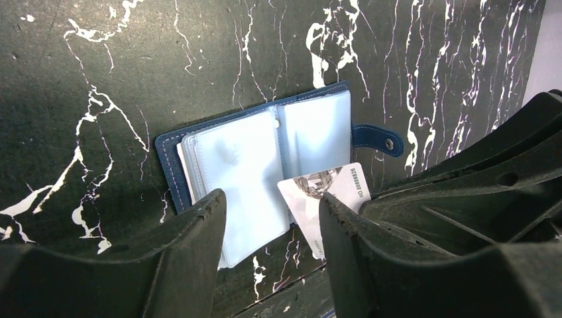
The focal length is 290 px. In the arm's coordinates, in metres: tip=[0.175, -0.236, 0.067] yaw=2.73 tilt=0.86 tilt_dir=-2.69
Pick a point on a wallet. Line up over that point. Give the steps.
Wallet: pixel (289, 138)
Where the gripper would land: (232, 176)
Gap right in the image ~ 0.044 m
Gap up in the image ~ 0.020 m
Image right, in the arm's axes = (cos(yaw), sin(yaw)) = (cos(2.73), sin(2.73)) = (-0.916, 0.400)
Image up, in the arm's axes = (-sin(yaw), cos(yaw)) = (-0.400, -0.916)
Move = gap right * image right + gap up * image up = 0.044 * (-0.916, 0.400) + 0.020 * (-0.400, -0.916) = (-0.048, -0.001) m
Target = tip + move = (0.175, -0.236) + (-0.048, -0.001) = (0.127, -0.237) m
Distance to move = sqrt((-0.048)**2 + (-0.001)**2) = 0.048 m
Lined up to begin with (within 0.02 m)? 0.048 >= 0.02, so no
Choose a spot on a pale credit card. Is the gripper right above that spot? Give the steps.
Pale credit card: pixel (340, 180)
Where the gripper would land: (232, 176)
Gap right in the image ~ 0.051 m
Gap up in the image ~ -0.001 m
Image right, in the arm's axes = (cos(yaw), sin(yaw)) = (cos(2.73), sin(2.73)) = (-0.916, 0.400)
Image up, in the arm's axes = (-sin(yaw), cos(yaw)) = (-0.400, -0.916)
Move = gap right * image right + gap up * image up = 0.051 * (-0.916, 0.400) + (-0.001) * (-0.400, -0.916) = (-0.046, 0.021) m
Target = tip + move = (0.175, -0.236) + (-0.046, 0.021) = (0.129, -0.215) m
Distance to move = sqrt((-0.046)**2 + 0.021**2) = 0.051 m
Lined up (within 0.02 m)? 0.051 >= 0.02, so no
